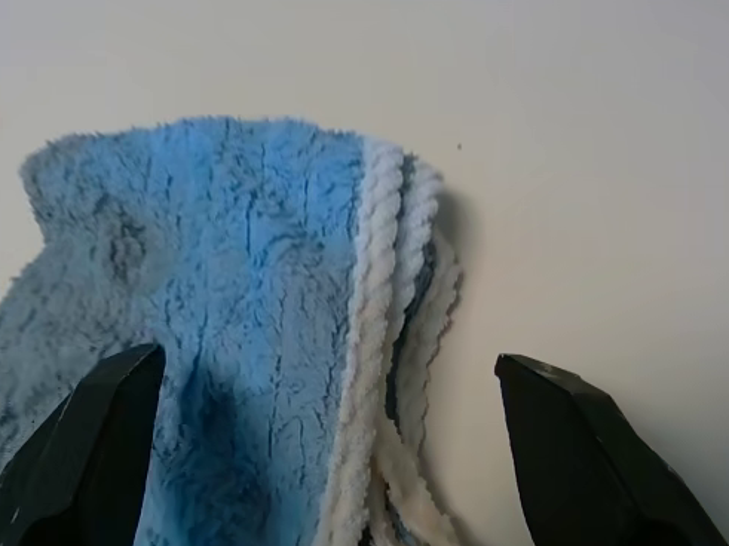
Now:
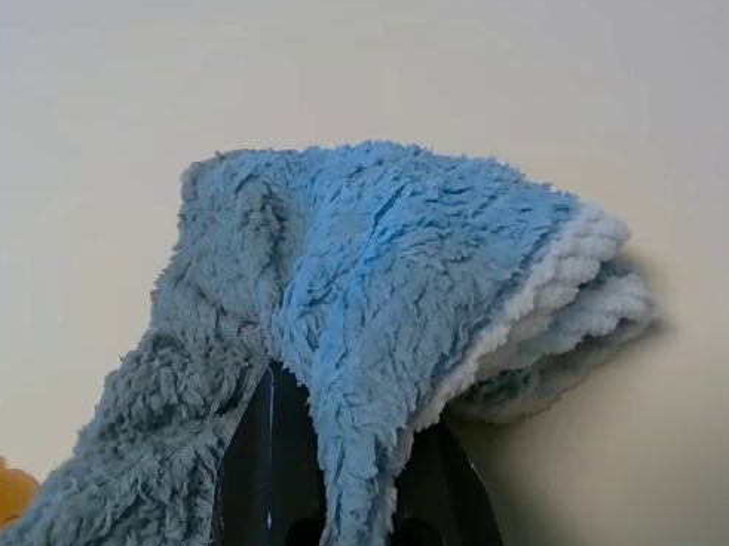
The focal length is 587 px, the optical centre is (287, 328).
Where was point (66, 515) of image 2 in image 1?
moved
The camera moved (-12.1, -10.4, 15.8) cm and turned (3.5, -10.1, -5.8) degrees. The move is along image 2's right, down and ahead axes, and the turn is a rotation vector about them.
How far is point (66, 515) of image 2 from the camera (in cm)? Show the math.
Match in image 1: it moved, so can't triangulate
Depth by eye ≈ 10.6 cm
